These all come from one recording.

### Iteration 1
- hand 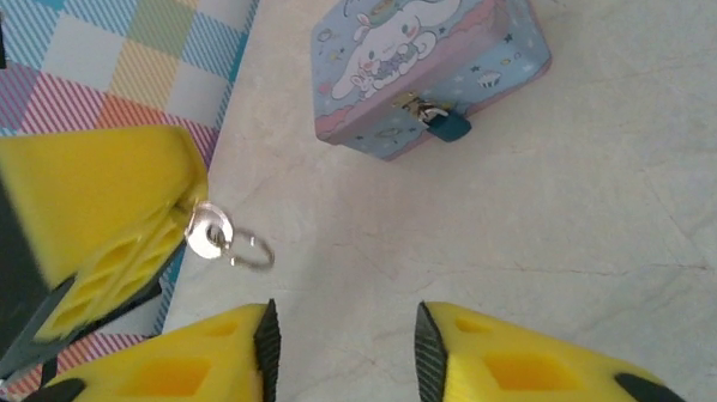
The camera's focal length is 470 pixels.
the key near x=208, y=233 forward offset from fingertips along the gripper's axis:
3.2 cm
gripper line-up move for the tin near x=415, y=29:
right by 5.2 cm and up by 0.2 cm
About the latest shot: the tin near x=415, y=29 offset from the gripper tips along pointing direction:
26.9 cm

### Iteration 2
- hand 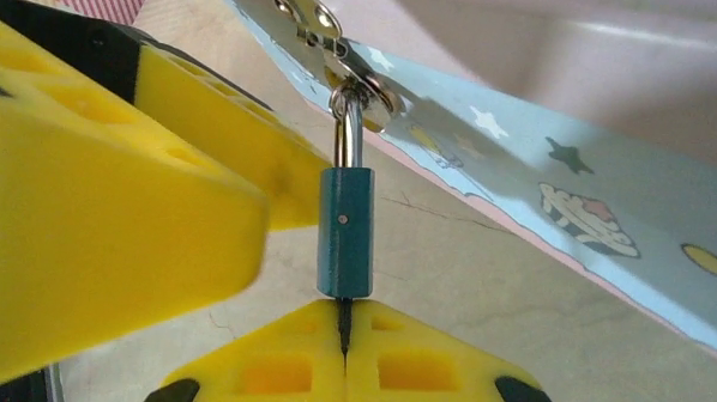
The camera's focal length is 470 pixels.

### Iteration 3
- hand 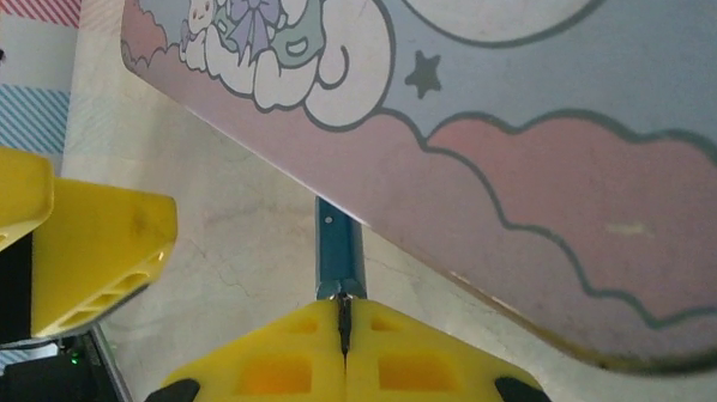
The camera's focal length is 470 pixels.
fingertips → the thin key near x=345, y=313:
1.2 cm

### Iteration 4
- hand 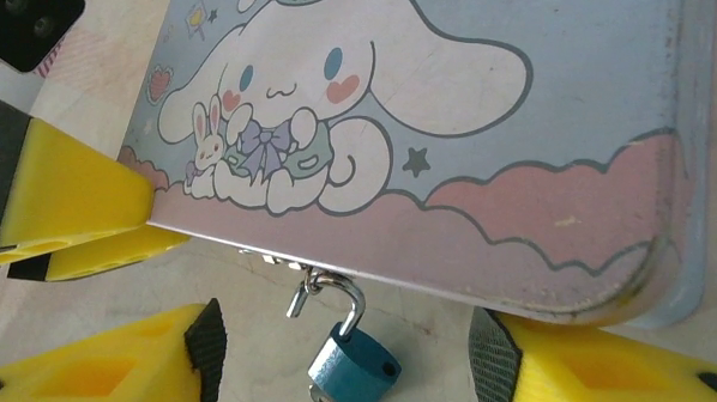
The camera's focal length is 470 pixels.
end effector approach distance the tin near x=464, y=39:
1.8 cm
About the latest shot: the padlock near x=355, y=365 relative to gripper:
right by 0.4 cm, down by 5.1 cm and forward by 3.2 cm
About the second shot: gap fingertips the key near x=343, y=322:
1.4 cm
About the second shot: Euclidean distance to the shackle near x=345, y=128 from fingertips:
3.9 cm
